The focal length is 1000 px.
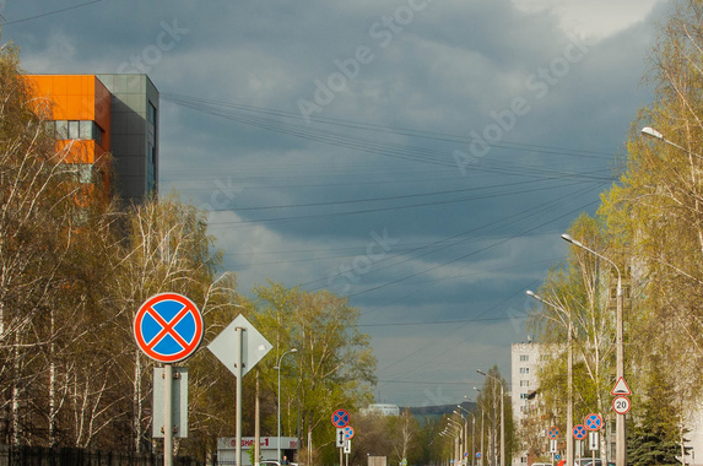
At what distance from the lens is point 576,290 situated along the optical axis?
4980 cm

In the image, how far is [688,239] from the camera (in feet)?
96.7

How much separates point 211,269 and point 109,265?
11192 mm

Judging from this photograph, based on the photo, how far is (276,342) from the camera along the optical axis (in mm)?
70323

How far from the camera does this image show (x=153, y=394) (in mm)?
9886

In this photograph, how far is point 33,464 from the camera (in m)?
31.1

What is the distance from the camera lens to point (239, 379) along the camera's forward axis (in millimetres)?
13744

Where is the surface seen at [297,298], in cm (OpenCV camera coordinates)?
(-390, 483, 7328)

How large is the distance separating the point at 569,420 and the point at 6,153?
30689 mm

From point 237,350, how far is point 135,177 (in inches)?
2030

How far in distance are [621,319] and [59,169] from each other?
19931 mm

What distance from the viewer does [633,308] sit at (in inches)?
1753

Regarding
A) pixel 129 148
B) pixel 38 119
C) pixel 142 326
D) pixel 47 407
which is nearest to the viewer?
pixel 142 326

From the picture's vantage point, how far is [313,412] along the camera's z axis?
7559 cm

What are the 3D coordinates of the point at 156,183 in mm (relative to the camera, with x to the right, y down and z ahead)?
(-12861, -3229, 67983)

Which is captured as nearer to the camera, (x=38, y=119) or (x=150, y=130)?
(x=38, y=119)

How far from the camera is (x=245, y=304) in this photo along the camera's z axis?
53152 mm

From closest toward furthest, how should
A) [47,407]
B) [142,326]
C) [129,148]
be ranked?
1. [142,326]
2. [47,407]
3. [129,148]

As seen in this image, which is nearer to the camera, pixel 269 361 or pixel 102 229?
pixel 102 229

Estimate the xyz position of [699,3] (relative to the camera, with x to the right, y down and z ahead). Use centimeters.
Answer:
(825, -545, 2336)

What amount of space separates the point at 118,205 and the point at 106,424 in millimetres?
9595

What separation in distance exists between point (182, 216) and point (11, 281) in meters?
19.0

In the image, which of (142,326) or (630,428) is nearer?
(142,326)
